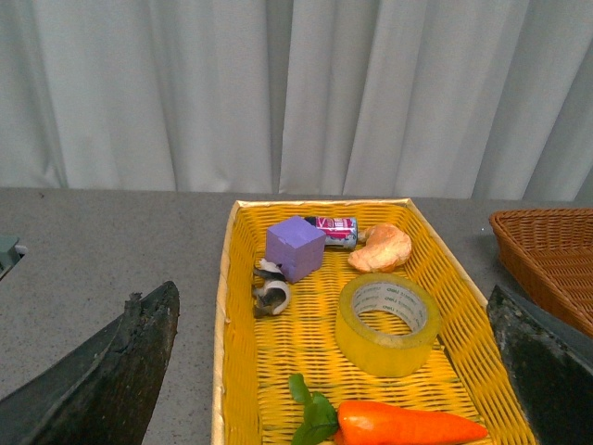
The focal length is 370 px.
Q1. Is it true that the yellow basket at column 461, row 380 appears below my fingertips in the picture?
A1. Yes.

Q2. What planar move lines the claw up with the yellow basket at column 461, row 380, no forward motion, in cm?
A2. Correction is 16.5 cm right and 26.6 cm down.

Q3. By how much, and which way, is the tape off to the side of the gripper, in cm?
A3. 7.8 cm right.

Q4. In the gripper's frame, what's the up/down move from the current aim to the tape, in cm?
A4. 22.6 cm down relative to the gripper axis.

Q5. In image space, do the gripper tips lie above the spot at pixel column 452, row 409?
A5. Yes.

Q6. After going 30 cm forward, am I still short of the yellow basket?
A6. no

